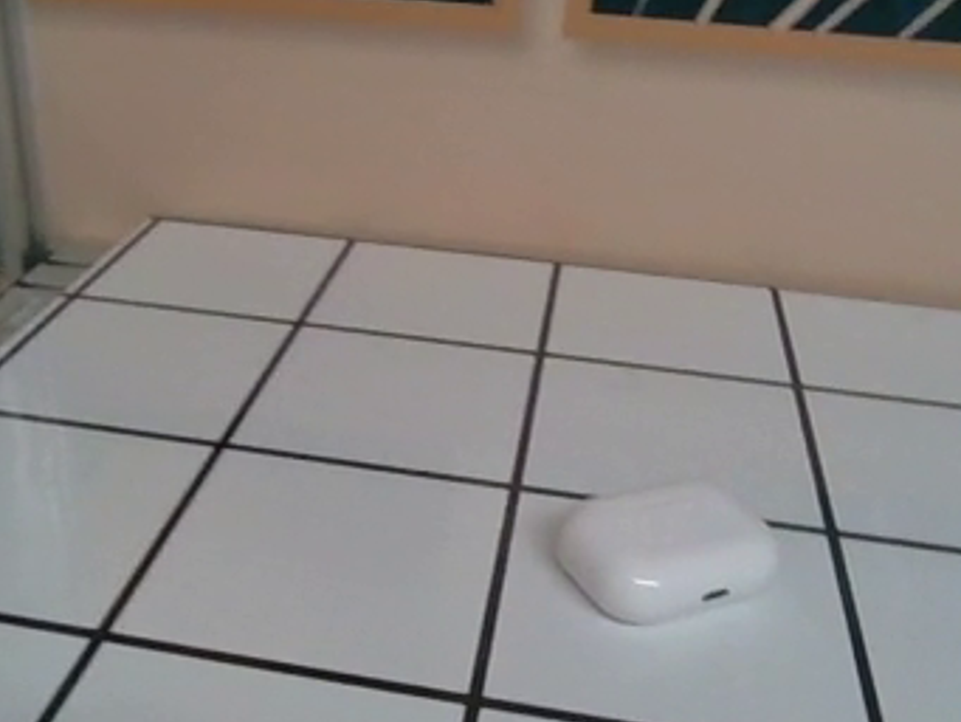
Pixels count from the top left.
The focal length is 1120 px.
| the white charging case at 655,557 width across | 5.8 cm |
| estimated depth of the white charging case at 655,557 | 30.7 cm |
